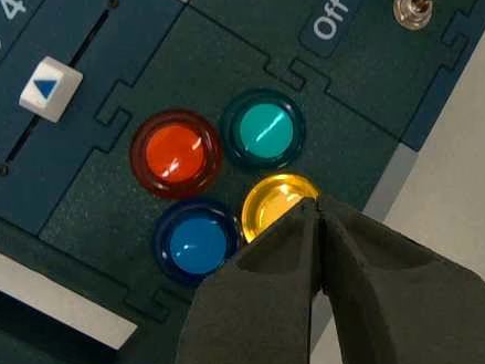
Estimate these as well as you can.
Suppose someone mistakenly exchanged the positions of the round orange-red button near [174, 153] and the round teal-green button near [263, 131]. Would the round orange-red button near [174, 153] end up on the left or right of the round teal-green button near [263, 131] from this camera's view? Right.
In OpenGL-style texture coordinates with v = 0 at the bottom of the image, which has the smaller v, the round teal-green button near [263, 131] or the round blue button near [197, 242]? The round blue button.
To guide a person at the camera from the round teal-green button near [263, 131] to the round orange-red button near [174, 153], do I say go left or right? Left.
